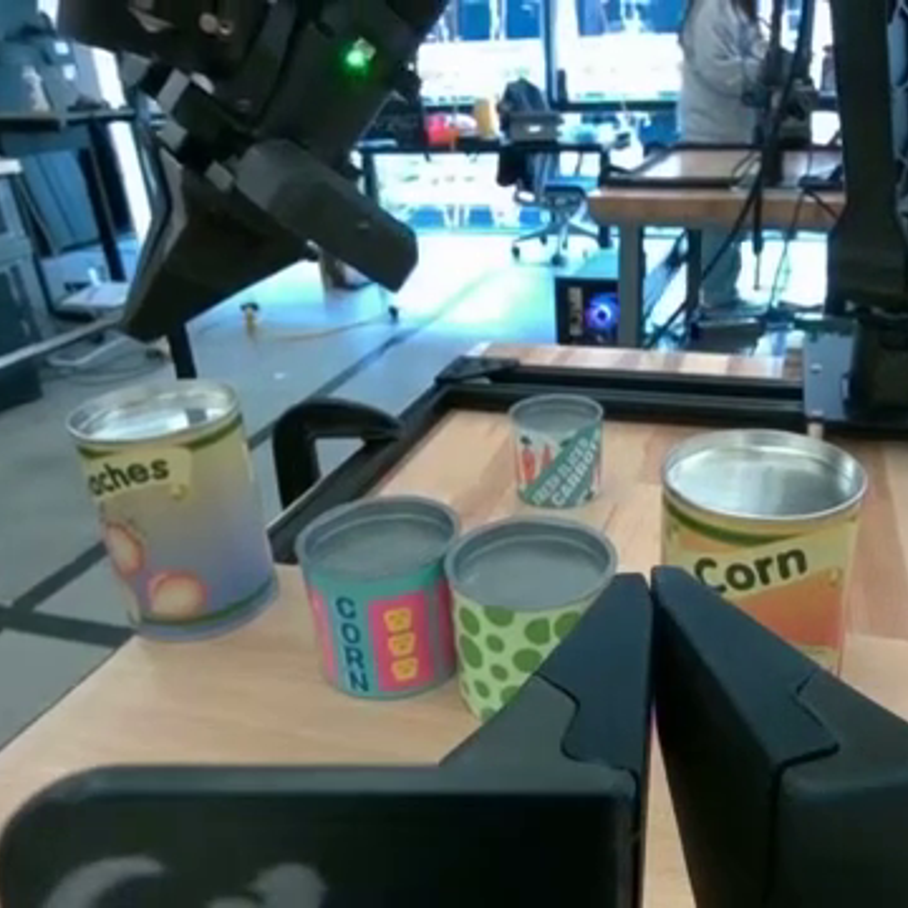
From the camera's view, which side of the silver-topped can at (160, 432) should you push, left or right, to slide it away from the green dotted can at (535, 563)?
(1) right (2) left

(1)

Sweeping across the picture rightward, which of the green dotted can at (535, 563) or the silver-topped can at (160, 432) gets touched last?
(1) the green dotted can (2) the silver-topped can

(1)

